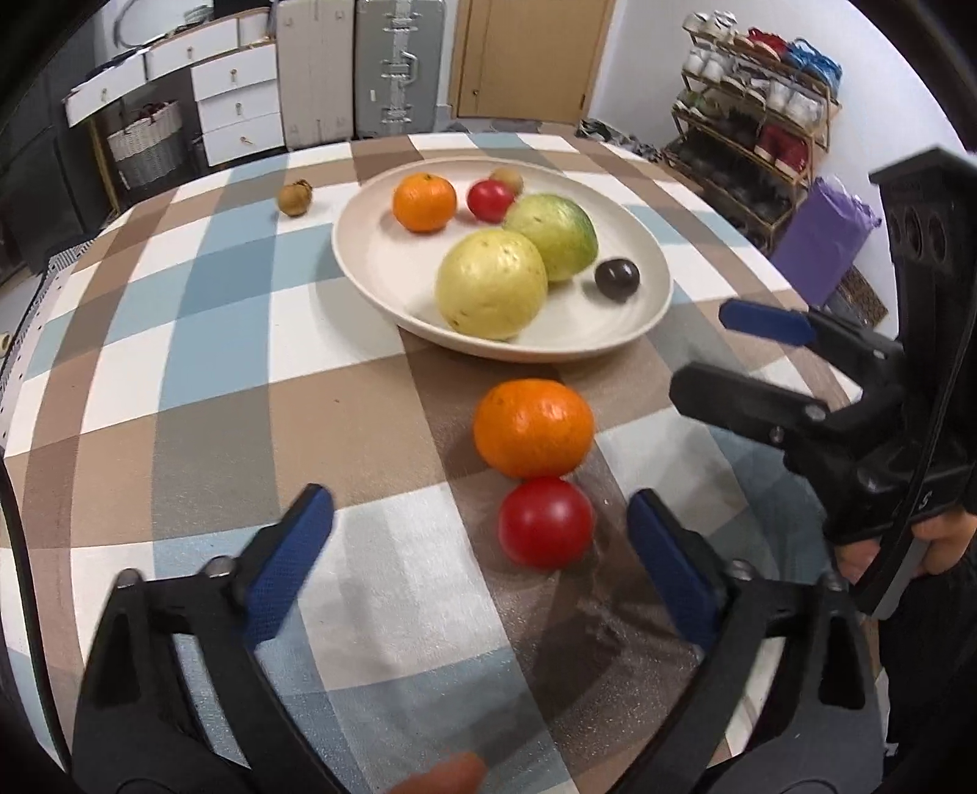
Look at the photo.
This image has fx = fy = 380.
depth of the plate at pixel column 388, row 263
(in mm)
203 mm

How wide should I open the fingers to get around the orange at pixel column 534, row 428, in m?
0.04 m

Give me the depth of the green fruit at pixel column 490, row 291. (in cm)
14 cm

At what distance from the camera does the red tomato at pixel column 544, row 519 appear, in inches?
4 in

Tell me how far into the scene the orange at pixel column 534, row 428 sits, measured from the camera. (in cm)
11 cm

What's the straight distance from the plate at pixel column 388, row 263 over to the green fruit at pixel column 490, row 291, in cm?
9 cm

